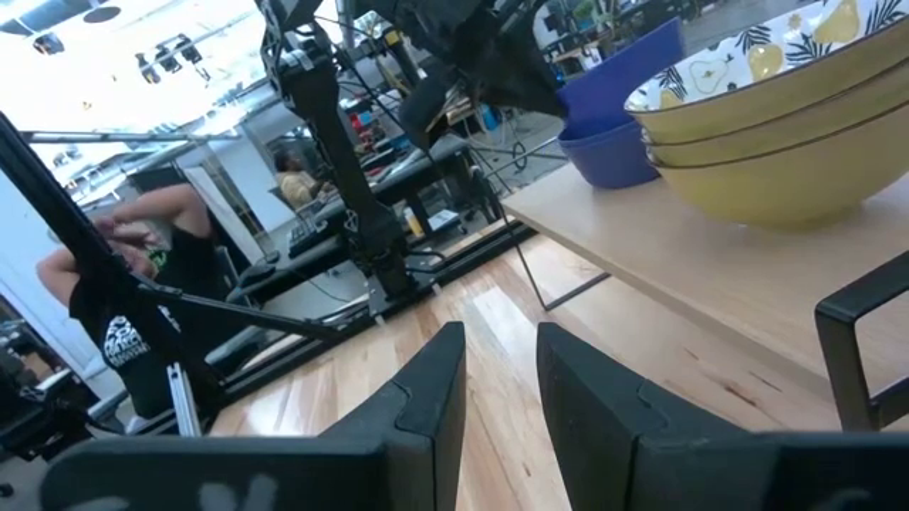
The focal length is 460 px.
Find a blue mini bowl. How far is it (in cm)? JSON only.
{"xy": [607, 155], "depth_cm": 34.8}
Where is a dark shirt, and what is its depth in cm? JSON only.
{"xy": [147, 382], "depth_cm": 78.3}
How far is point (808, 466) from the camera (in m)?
0.035
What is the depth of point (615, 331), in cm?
46.6
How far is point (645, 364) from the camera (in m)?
0.405
